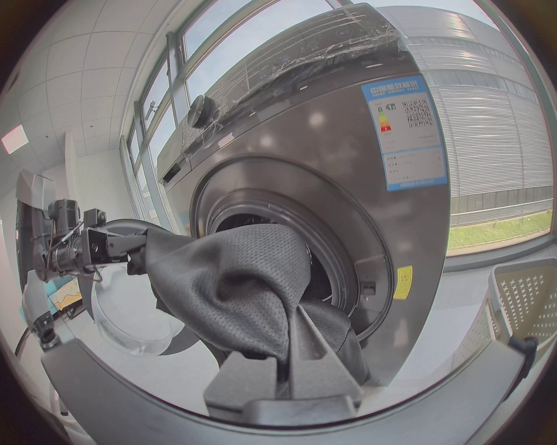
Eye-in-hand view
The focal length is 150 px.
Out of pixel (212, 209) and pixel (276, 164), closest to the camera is pixel (276, 164).
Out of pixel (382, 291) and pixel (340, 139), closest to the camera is pixel (340, 139).
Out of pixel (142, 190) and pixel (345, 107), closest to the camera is pixel (345, 107).
